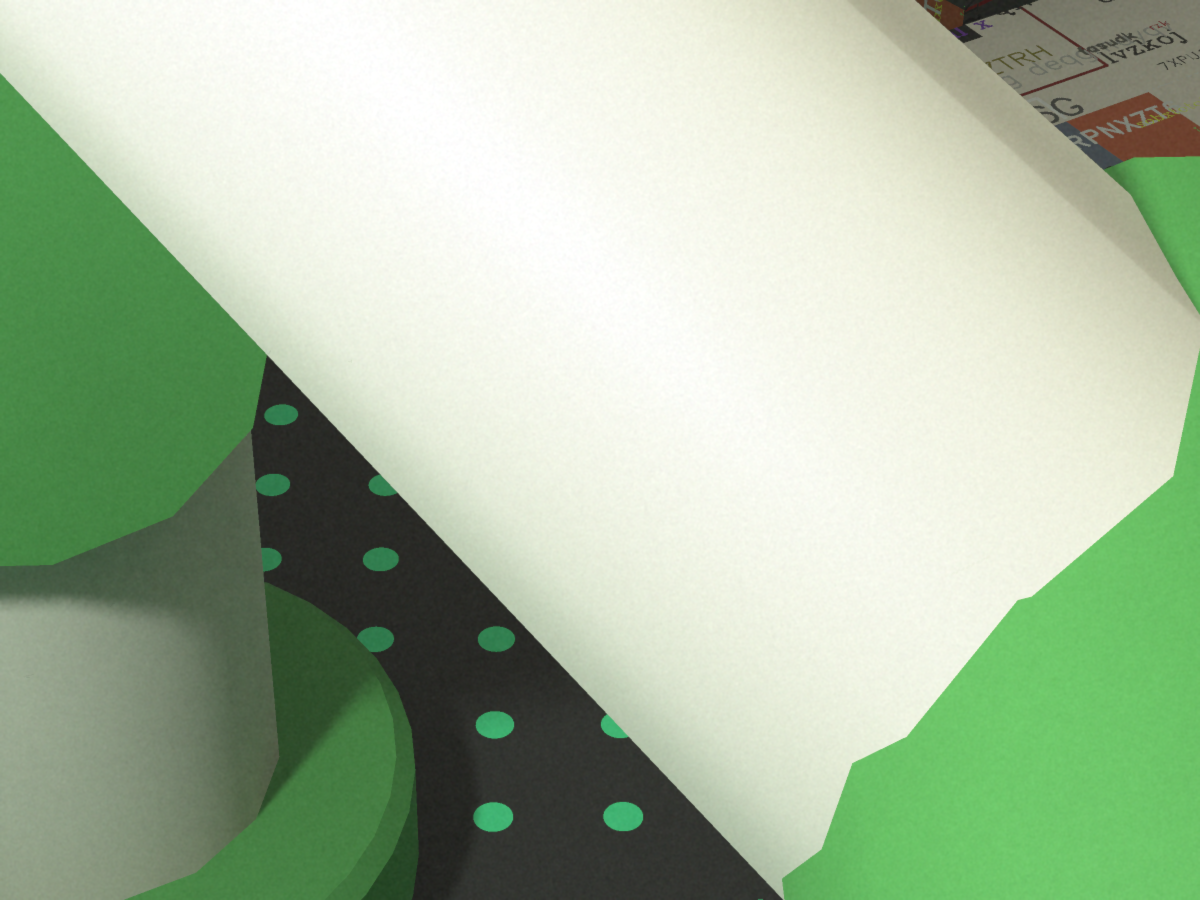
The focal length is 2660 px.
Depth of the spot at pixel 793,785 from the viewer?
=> 27.3 cm.
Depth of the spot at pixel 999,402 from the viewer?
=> 26.4 cm.
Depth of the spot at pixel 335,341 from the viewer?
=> 29.5 cm.
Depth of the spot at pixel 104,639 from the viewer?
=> 50.4 cm.
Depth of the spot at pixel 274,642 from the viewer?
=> 60.8 cm.
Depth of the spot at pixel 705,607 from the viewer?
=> 27.3 cm.
